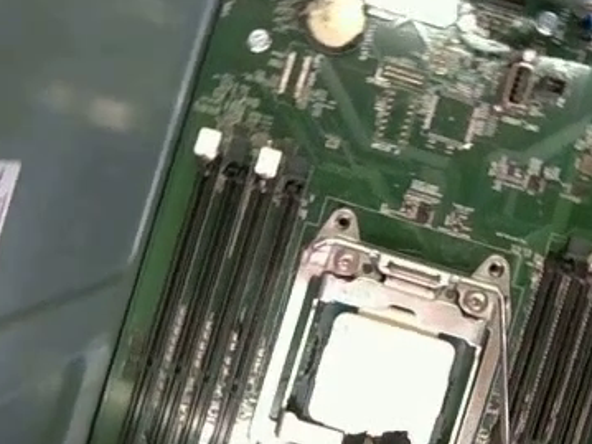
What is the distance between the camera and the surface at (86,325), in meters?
0.203 m

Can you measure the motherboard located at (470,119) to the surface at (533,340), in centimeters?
8.0 cm

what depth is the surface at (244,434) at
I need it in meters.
0.232 m

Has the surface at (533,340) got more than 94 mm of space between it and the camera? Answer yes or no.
yes

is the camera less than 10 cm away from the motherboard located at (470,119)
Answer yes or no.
no

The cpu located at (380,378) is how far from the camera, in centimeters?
22.1 cm

